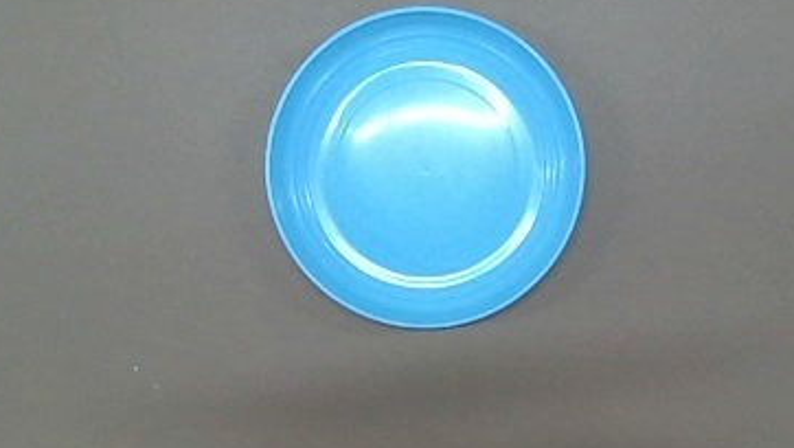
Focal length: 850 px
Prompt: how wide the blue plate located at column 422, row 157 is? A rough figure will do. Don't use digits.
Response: Eight inches

